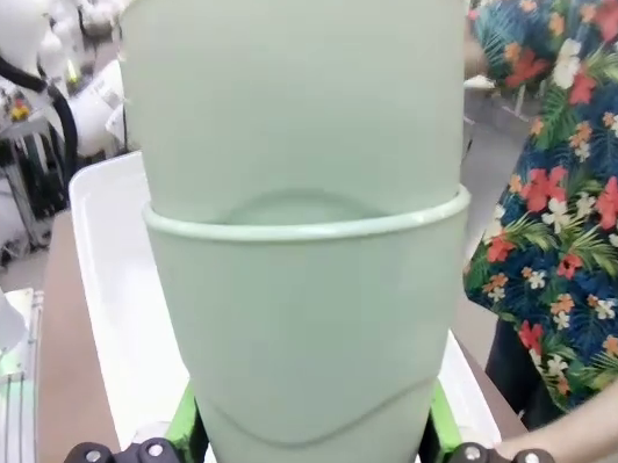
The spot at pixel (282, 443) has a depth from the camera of 8.3 cm.
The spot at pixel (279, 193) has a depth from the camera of 6.3 cm.
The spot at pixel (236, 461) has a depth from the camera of 9.3 cm.
